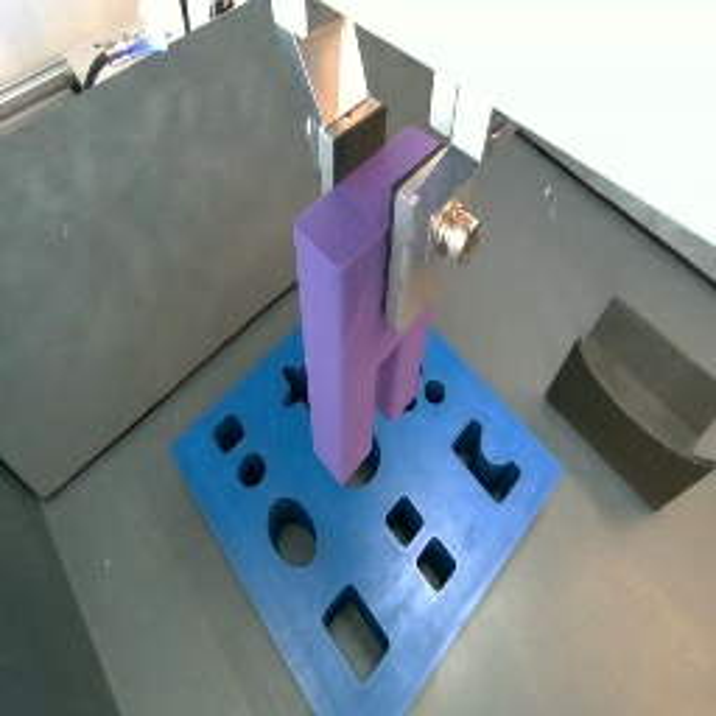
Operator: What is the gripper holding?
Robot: The gripper is holding a purple block with two legs.
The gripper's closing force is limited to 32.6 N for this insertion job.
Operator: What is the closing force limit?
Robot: 32.6 N
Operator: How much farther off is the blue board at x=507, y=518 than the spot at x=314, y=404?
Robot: 6.1 inches
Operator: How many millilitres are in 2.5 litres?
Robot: 2500 millilitres
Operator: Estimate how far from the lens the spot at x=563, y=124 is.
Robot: 2.7 inches
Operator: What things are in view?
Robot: Metal gripper jaws, a purple block, a blue board with holes, a dark curved block
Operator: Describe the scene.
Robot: A metal gripper holds a purple two-legged piece above a blue board with holes of various shapes. The board lies on a grey surface with grey panels around it. A dark block with a curved cutout sits to the right.
